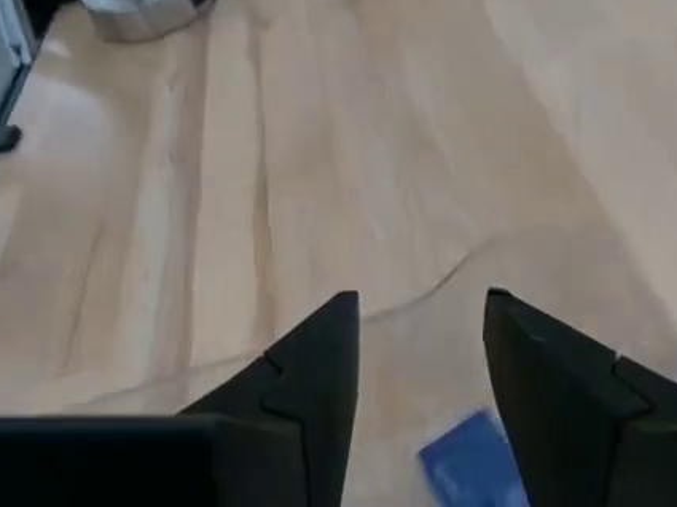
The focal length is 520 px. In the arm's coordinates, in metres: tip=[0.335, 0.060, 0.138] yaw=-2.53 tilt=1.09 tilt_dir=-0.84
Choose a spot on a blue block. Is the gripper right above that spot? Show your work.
Blue block: pixel (469, 464)
Going straight down, the gripper lands at: (467, 471)
Gap right in the image ≈ 0.002 m
Gap up in the image ≈ 0.002 m
Image right, in the arm's axes = (cos(yaw), sin(yaw)) = (cos(-2.53), sin(-2.53)) = (-0.819, -0.574)
Image up, in the arm's axes = (-sin(yaw), cos(yaw)) = (0.574, -0.819)
Move = gap right × image right + gap up × image up = 0.002 × (-0.819, -0.574) + 0.002 × (0.574, -0.819) = (0.000, -0.003) m
Goal = tip + move = (0.335, 0.060) + (0.000, -0.003) = (0.335, 0.057) m
Length of the move = √(0.000² + (-0.003)²) = 0.003 m
Lined up (within 0.02 m)? 0.003 < 0.02, so yes
